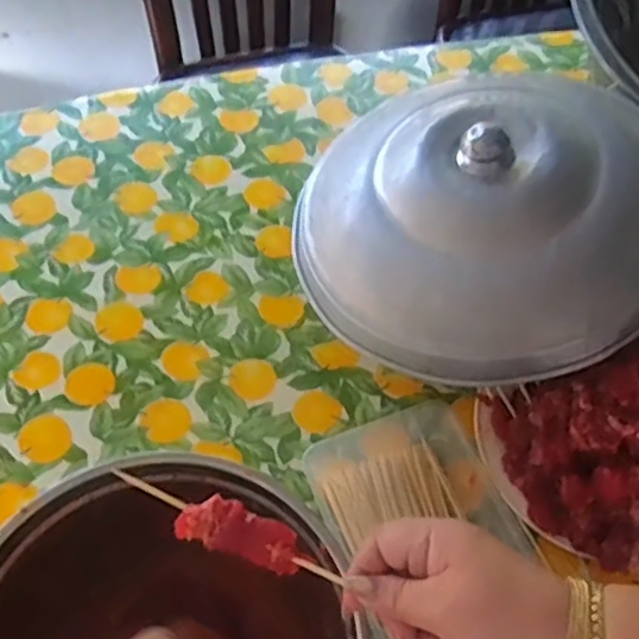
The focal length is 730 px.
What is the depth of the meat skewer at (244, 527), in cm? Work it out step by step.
Endpoints: (113, 470), (348, 582)
Real size ≈ 15.6 cm
Apparent size = √((348 - 113)² + (582 - 470)²) = 260 px
Depth = focal length × real size / apparent size = 730 × 15.6 / 260 = 43.8 cm
